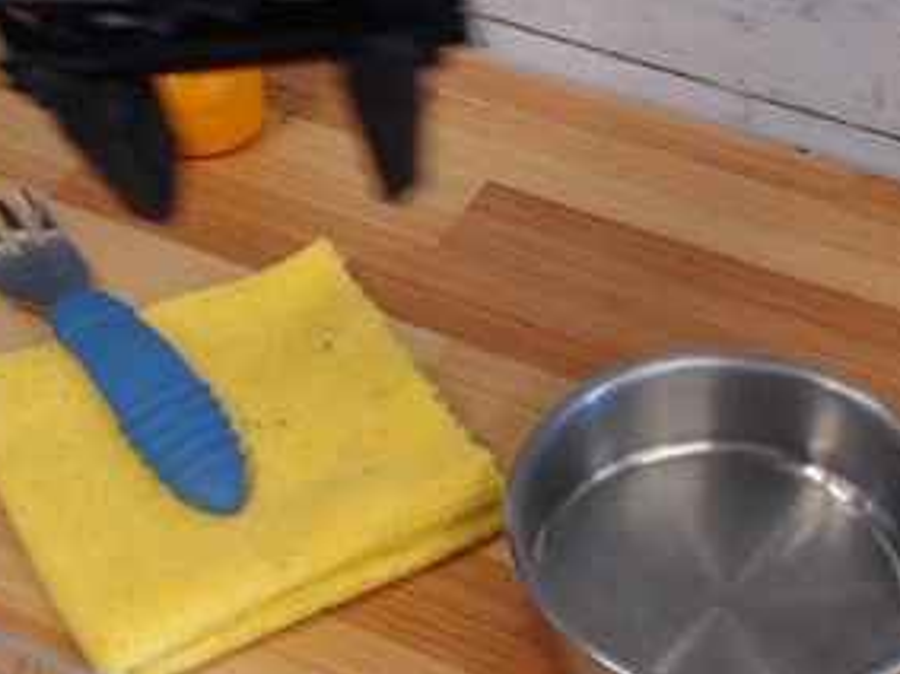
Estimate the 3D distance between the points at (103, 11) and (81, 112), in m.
0.022
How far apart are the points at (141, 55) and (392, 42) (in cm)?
5.6
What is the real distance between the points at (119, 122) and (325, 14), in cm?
5.1
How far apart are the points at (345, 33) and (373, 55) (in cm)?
0.8
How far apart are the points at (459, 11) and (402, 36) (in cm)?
1.4
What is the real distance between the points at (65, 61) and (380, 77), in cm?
6.4
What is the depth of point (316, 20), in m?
0.395
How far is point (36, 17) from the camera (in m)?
0.397
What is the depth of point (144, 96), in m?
0.425
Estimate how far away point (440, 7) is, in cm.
39.1
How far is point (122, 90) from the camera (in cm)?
41.1
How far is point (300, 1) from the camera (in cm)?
39.9
